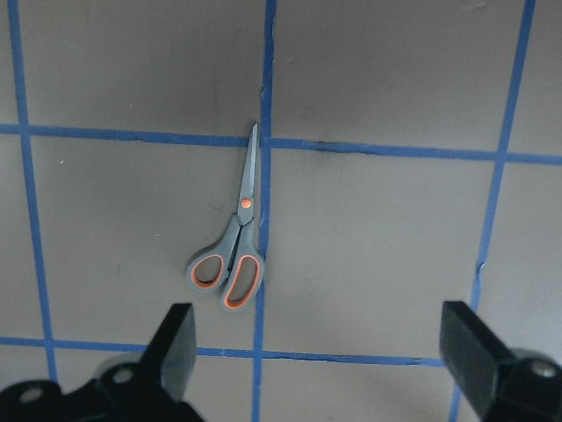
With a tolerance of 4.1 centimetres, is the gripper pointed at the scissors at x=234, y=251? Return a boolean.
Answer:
false
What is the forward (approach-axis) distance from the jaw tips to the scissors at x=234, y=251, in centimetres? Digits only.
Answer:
27.8
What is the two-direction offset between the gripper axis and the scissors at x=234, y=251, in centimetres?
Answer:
left: 7.6, down: 6.5
